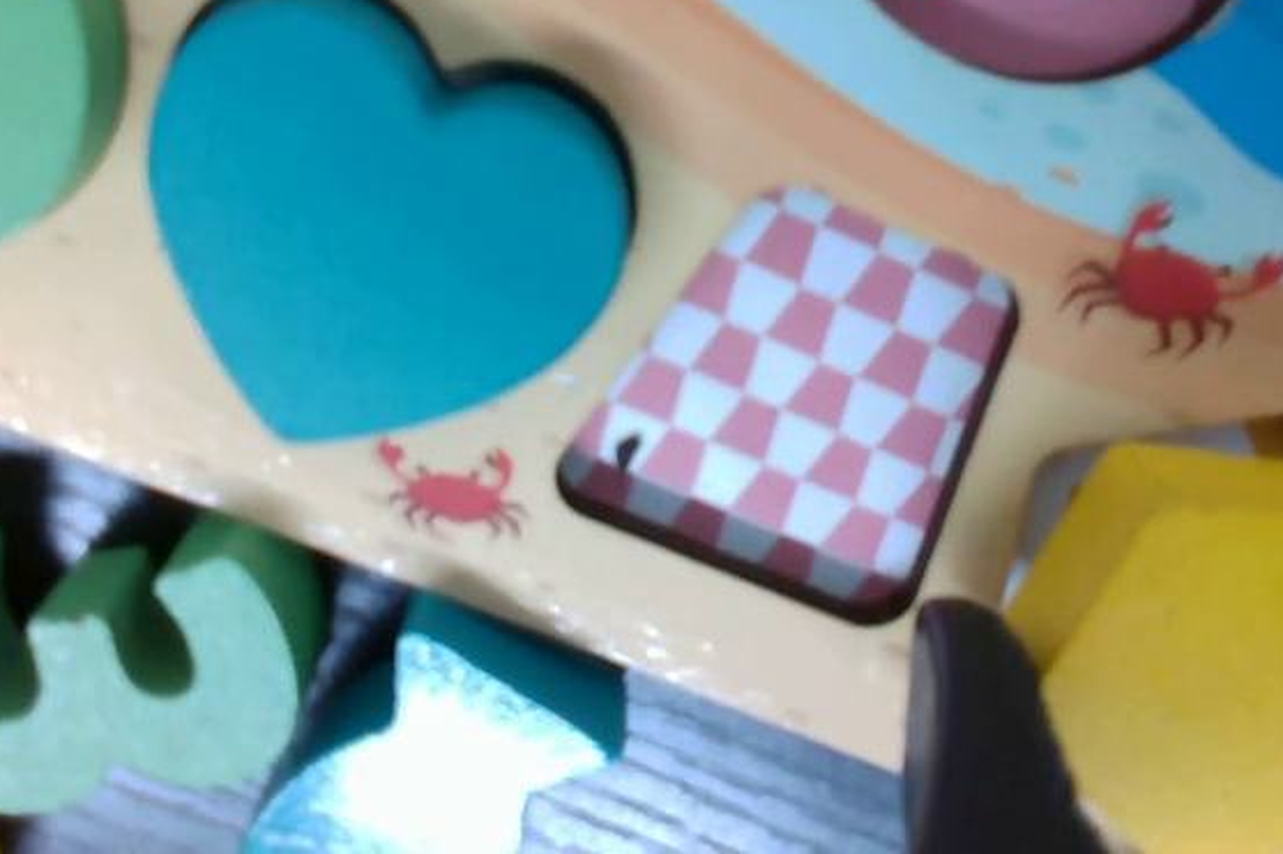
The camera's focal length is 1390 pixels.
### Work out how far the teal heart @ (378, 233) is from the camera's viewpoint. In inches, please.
4.2 inches

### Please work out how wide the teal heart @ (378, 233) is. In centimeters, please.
3.6 centimeters

